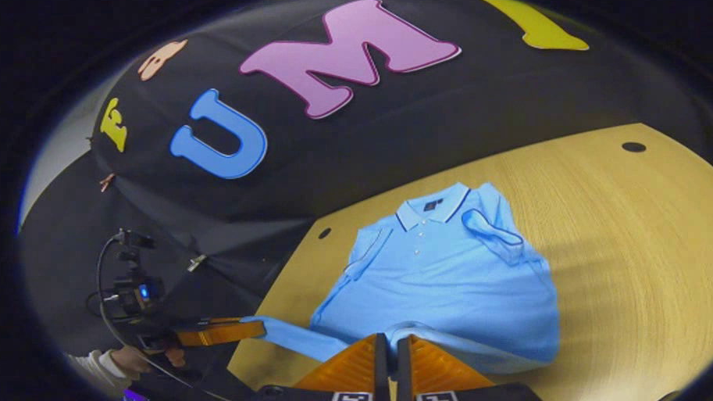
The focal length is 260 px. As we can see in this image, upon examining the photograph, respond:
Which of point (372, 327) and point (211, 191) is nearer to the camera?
point (372, 327)

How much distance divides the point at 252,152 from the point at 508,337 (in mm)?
730

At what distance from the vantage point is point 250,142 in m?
0.631

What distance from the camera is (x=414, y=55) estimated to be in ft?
1.380

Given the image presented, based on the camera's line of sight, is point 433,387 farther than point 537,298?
No

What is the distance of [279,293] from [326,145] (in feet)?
1.607

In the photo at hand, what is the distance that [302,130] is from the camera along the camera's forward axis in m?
0.602

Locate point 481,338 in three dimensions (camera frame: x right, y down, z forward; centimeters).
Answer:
(14.6, 18.1, 22.4)

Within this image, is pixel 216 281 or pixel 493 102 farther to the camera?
pixel 216 281

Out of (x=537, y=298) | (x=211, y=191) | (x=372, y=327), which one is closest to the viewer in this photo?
(x=537, y=298)

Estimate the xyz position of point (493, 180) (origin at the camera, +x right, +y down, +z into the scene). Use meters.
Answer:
(0.286, -0.058, 0.471)

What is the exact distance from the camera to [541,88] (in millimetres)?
381

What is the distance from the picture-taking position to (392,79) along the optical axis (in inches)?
18.62

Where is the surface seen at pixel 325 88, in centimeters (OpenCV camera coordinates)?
(-7.6, -28.6, 50.6)

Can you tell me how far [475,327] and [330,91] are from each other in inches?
22.35

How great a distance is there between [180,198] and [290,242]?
47.6 cm

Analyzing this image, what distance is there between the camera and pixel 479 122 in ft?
1.648

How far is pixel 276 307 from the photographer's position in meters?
0.606

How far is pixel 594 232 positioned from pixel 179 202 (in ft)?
3.657

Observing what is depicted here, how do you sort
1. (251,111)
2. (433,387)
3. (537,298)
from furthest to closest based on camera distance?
(251,111) > (537,298) > (433,387)

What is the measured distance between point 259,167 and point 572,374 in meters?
0.819

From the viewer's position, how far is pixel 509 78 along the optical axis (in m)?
0.395

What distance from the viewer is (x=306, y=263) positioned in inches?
27.38
